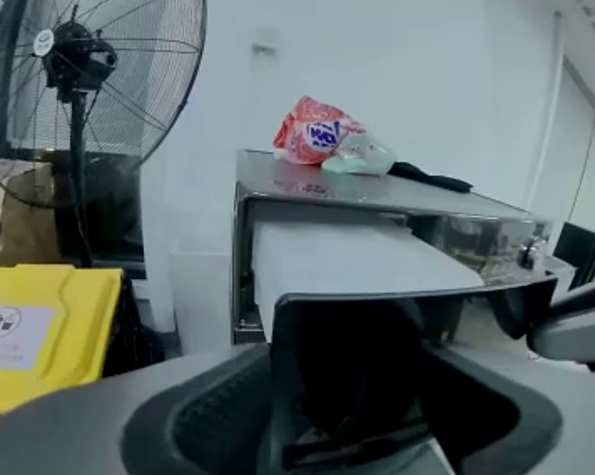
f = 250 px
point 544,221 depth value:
33 cm
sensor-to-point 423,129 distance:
103 cm
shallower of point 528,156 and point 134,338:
Point 134,338
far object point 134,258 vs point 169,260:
Point 134,258
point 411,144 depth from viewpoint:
105 cm
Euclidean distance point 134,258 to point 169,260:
71 cm
